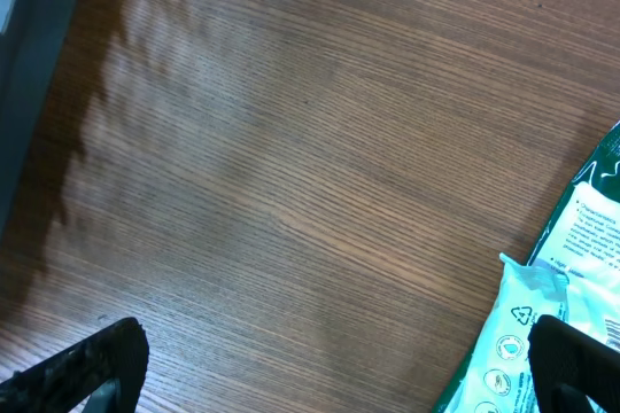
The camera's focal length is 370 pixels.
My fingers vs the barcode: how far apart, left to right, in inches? right: 5.4
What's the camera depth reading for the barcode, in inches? 7.2
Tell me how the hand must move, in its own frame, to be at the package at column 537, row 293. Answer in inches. right: 3.8, then down: 1.7, then forward: 2.9
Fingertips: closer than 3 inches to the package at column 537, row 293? no
